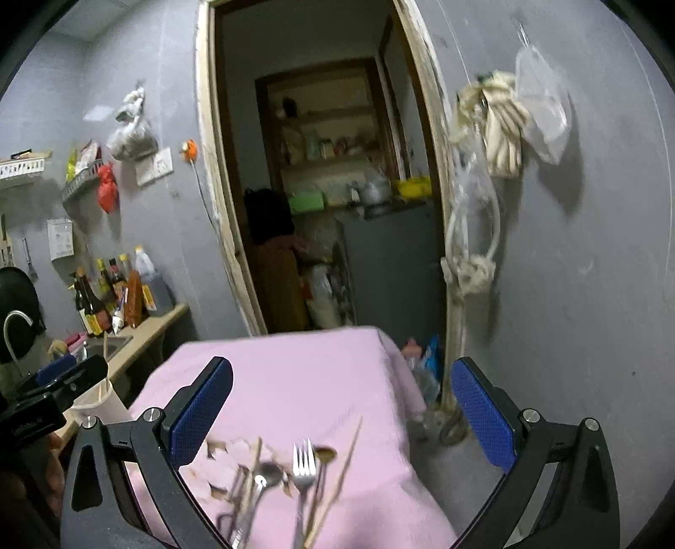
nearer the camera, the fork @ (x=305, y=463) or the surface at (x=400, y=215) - the fork @ (x=305, y=463)
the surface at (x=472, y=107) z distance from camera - 18.4in
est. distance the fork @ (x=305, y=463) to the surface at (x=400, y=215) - 40.4in
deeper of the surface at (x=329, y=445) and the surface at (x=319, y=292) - the surface at (x=319, y=292)
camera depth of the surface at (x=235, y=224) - 30.7in
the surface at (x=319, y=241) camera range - 78.8in
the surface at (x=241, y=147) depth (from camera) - 67.5in
